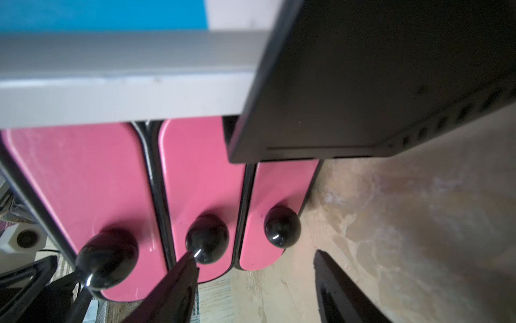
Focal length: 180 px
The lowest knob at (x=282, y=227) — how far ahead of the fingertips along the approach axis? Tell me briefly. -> 4.3 cm forward.
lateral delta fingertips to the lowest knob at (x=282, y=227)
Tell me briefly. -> 2.1 cm right or so.
